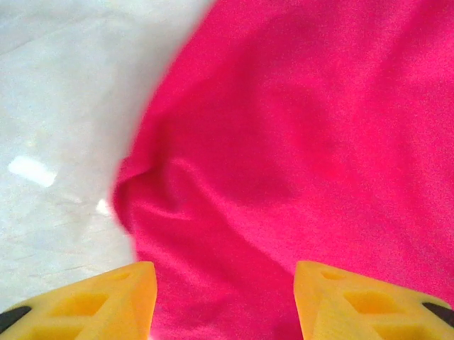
From the fingertips, how far forward (along the gripper axis) is the red cloth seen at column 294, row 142, in millimetres? Answer: 77 mm
Which direction, left or right, aligns the end effector with the red cloth? Answer: Right
